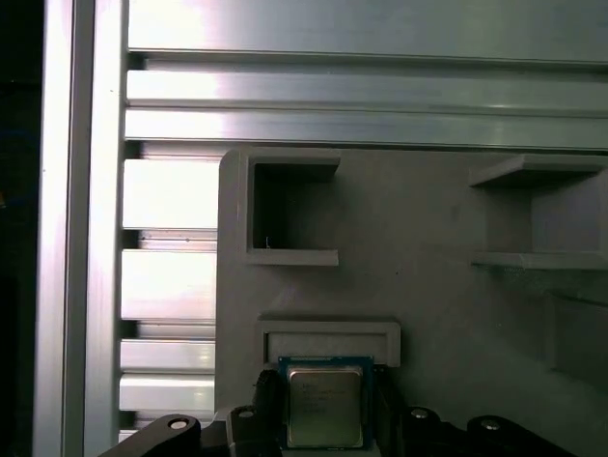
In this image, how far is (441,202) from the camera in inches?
6.48

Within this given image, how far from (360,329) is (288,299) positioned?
33mm

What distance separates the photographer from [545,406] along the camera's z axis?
16.3 centimetres

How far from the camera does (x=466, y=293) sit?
0.163 m

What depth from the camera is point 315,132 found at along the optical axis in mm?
171

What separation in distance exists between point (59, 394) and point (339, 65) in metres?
0.192

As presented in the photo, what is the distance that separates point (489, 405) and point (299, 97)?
0.158m

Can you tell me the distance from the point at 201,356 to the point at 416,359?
94 mm

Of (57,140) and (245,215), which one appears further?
(57,140)

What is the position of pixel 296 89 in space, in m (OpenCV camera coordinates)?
(-0.003, -0.062, 0.172)

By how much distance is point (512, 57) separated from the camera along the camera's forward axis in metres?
0.174

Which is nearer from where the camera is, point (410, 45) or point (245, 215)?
point (245, 215)

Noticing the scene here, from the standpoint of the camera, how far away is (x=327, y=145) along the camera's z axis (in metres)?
0.171

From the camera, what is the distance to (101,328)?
0.548 feet

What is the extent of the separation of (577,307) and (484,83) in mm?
104

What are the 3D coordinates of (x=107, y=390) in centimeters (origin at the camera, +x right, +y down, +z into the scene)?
(-8.7, 7.2, 16.6)

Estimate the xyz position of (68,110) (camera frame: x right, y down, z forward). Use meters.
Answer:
(-0.105, -0.052, 0.168)

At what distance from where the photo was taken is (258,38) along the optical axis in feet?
0.563

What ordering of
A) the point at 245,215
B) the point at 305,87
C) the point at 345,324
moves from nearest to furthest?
the point at 245,215, the point at 345,324, the point at 305,87

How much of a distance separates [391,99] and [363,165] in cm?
3.5

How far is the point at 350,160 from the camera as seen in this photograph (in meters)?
0.165

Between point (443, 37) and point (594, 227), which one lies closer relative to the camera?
point (594, 227)

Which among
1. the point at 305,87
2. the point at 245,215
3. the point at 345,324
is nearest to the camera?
the point at 245,215
